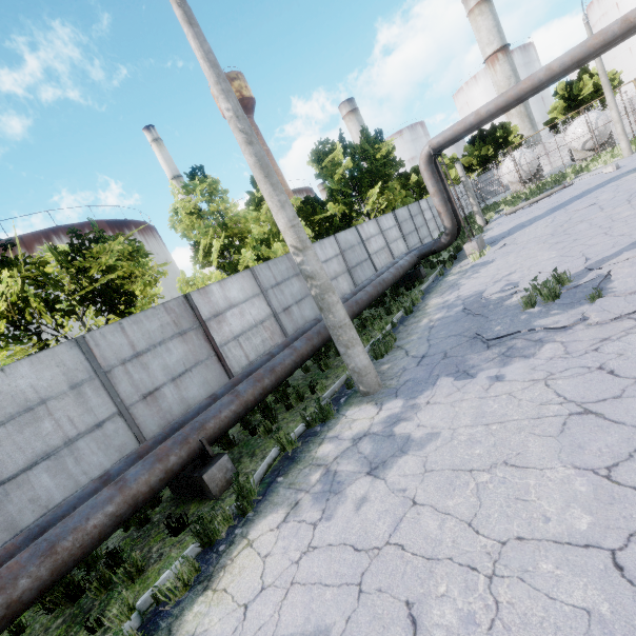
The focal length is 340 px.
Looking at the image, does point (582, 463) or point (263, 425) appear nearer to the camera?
point (582, 463)

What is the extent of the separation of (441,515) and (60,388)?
7473 mm

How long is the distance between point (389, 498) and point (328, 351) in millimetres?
6792

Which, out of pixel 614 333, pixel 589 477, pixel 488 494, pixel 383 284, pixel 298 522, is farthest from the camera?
pixel 383 284

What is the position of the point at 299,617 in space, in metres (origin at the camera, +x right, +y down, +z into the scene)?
(-0.17, 2.74, 3.04)

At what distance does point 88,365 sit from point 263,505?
204 inches

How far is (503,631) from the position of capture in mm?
2252

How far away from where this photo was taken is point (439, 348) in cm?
729

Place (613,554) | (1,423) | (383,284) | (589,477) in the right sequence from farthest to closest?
(383,284) > (1,423) > (589,477) > (613,554)

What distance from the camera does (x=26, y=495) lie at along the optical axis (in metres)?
6.18

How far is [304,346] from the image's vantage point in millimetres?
8423

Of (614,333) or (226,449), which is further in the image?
(226,449)

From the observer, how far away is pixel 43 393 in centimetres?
672

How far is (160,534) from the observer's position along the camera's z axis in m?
5.56

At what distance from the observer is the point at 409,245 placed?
23.6 m

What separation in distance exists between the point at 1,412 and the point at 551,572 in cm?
841

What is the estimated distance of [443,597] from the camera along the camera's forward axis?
2.63 metres

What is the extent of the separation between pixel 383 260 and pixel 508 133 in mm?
41614

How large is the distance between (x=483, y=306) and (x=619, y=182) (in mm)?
12963

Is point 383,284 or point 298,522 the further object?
point 383,284

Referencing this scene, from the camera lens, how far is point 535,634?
7.08 ft

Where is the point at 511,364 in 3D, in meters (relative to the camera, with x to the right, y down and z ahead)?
(3.07, 0.74, 5.31)

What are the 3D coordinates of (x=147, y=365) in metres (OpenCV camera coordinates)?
(-4.19, 1.18, 8.35)
